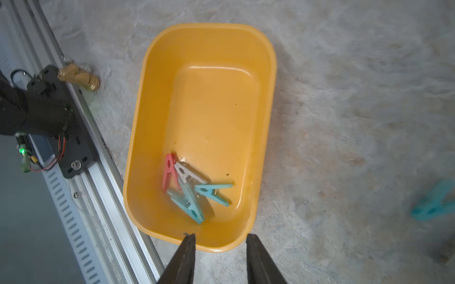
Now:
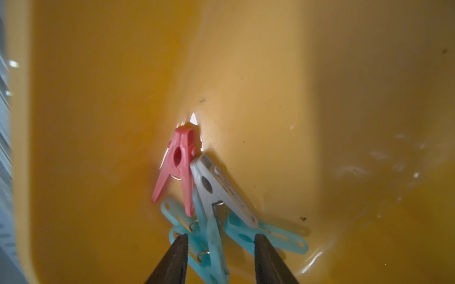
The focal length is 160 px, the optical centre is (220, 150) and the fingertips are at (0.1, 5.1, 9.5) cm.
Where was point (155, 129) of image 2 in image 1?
[159, 157]
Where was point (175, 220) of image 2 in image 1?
[172, 194]
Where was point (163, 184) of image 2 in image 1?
[166, 178]
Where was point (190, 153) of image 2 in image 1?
[173, 161]
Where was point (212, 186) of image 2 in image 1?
[184, 170]
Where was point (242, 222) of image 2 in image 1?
[201, 183]
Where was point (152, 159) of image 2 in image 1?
[159, 170]
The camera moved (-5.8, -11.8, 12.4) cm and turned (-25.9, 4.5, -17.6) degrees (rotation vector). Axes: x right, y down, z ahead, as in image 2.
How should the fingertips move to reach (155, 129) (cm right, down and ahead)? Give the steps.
Same point in image 1: (159, 157)
Lens distortion: small
Without the rotation = (159, 157) rotated by (25.9, -4.5, 17.6) degrees = (149, 56)
Disparity in y = 56 - 129 = -73 px
Pixels from centre = 56 - 150 = -94 px
Depth = (focal length * move down - pixels from centre * move ahead) / disparity = (160 * (-11.8) - (-94) * 12.4) / (-73) = (-1888 - (-1165.6)) / (-73) = -722.4 / (-73) = 9.9 cm
Right of the camera = (x - centre x) * depth / focal length = (155 - 220) * 9.9 / 160 = -4.0 cm
Down from the camera = (y - centre y) * depth / focal length = (129 - 150) * 9.9 / 160 = -1.3 cm
From the fingertips = (right, down, depth) - fingertips = (-4.0, -1.3, 9.9) - (0.1, 5.1, 9.5) = (-4.1, -6.4, 0.4) cm
Between the fingers? no
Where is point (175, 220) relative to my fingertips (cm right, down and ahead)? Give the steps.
Same point in image 1: (172, 194)
Lens distortion: small
Without the rotation = (172, 194) rotated by (25.9, -4.5, 17.6) degrees = (158, 102)
Disparity in y = 102 - 220 = -118 px
Pixels from centre = 102 - 150 = -48 px
Depth = (focal length * move down - pixels from centre * move ahead) / disparity = (160 * (-11.8) - (-48) * 12.4) / (-118) = (-1888 - (-595.2)) / (-118) = -1292.8 / (-118) = 11.0 cm
Right of the camera ~ -3.1 cm
Down from the camera ~ 4.5 cm
From the fingertips = (right, down, depth) - fingertips = (-3.1, 4.5, 11.0) - (0.1, 5.1, 9.5) = (-3.2, -0.6, 1.5) cm
Between the fingers? no
